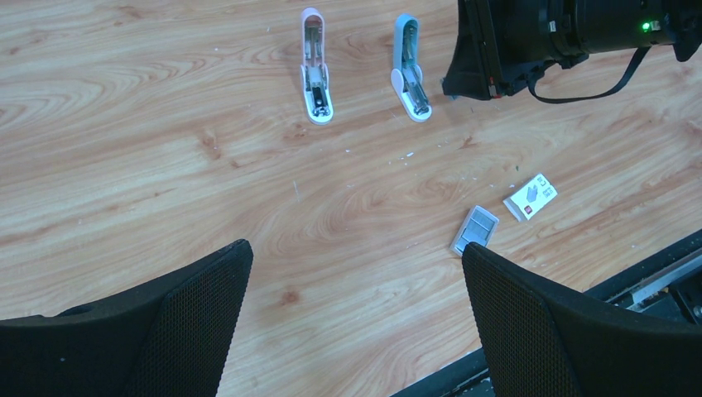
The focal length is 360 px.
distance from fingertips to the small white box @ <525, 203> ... 30.2 cm
